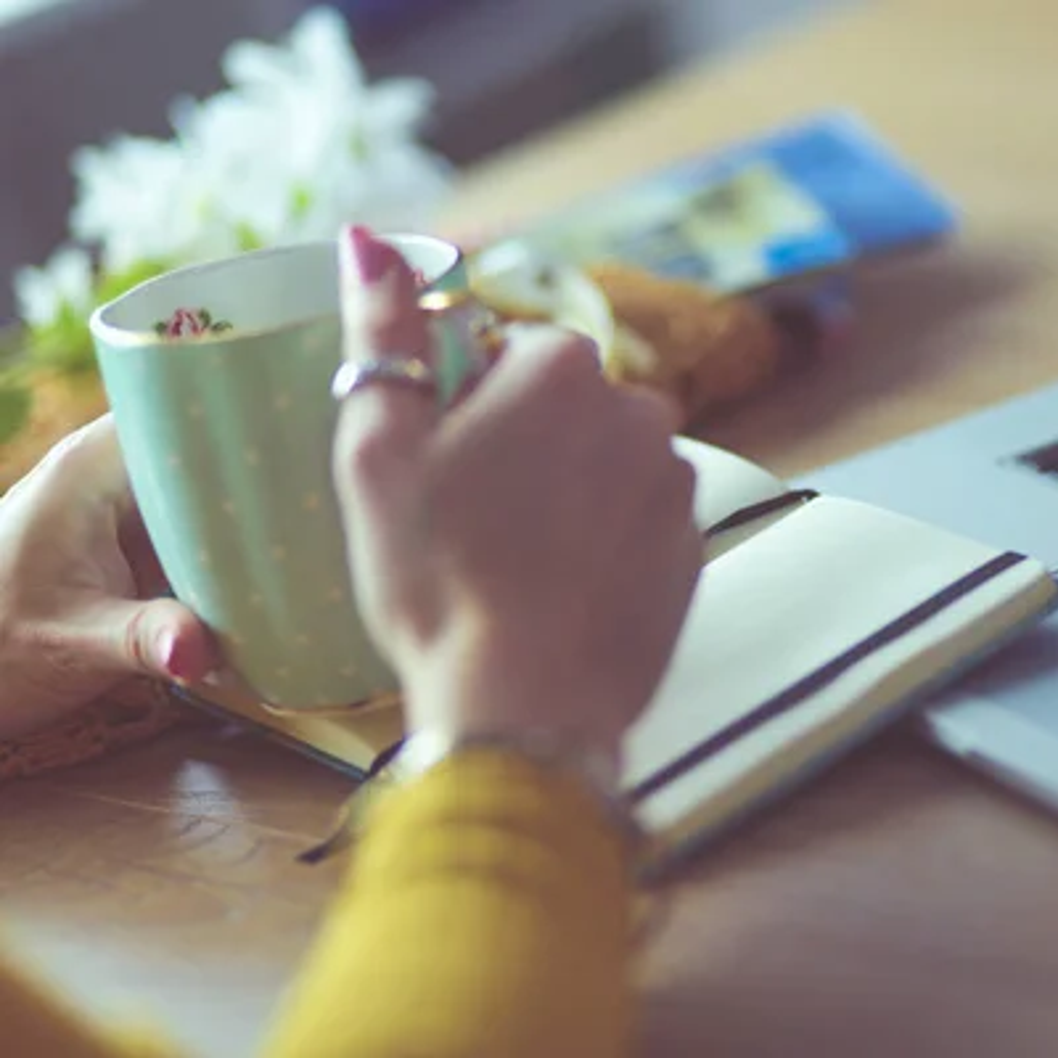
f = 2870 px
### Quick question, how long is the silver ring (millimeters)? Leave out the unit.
20

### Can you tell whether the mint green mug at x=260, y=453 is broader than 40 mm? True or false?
true

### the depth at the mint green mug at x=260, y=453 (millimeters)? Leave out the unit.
597

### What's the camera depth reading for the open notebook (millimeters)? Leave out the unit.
621

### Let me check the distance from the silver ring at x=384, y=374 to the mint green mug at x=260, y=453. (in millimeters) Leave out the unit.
50

